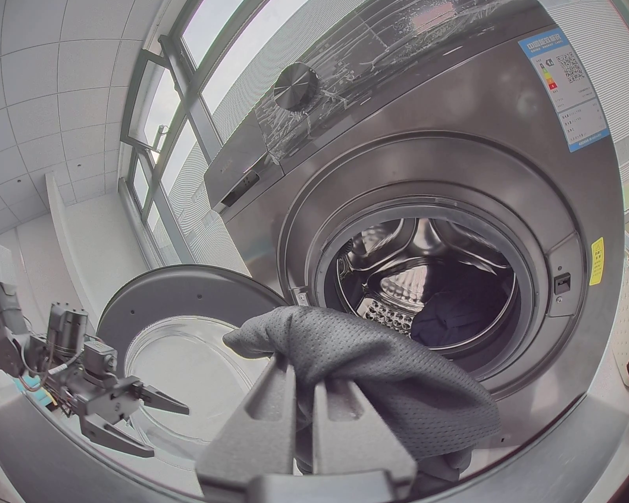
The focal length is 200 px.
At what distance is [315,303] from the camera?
35.5 cm

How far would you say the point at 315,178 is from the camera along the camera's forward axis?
0.250 meters

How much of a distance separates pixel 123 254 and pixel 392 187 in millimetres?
4107

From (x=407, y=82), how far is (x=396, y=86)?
0.011m

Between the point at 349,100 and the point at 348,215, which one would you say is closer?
the point at 349,100

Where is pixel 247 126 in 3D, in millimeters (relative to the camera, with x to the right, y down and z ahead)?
(-102, -192, 267)

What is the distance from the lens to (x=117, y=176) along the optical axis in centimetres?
251.3

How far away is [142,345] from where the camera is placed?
26.4 cm

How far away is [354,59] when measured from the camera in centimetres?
15.4

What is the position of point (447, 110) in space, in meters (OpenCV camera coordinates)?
(0.126, -0.127, 0.143)

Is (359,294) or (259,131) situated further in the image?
(359,294)

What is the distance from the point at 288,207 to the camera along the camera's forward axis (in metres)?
0.293

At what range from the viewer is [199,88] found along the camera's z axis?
3.874 ft

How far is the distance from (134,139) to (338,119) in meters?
3.169

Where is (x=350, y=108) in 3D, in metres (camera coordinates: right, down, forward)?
(0.040, -0.150, 0.183)

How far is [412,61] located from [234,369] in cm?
43.7

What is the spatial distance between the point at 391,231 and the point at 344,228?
12.11 inches

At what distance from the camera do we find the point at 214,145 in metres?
1.269

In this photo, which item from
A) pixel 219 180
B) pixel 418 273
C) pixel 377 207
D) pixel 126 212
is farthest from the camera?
pixel 126 212

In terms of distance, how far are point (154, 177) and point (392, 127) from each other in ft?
9.889

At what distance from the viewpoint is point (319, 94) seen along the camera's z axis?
18.8cm

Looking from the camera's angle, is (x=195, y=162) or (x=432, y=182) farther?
(x=195, y=162)

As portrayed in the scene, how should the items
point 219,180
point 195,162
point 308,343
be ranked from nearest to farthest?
1. point 308,343
2. point 219,180
3. point 195,162
